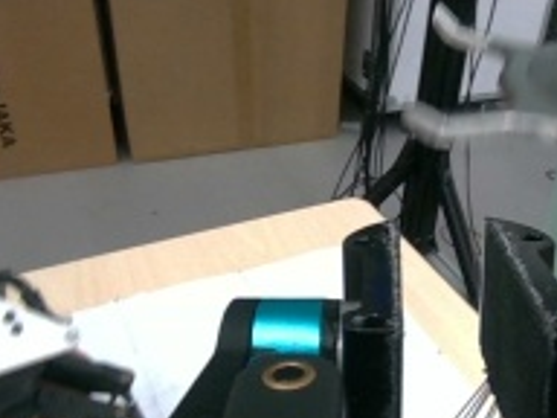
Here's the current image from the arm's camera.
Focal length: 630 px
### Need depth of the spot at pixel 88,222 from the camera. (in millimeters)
1924 mm.

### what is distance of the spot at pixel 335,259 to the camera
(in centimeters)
71.2 cm.

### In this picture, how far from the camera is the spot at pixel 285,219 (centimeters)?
81.2 cm.

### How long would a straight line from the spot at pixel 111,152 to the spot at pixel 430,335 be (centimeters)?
171.8 cm.

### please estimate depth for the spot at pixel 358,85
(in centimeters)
244.3 cm.

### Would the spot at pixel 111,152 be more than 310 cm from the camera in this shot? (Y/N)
N.

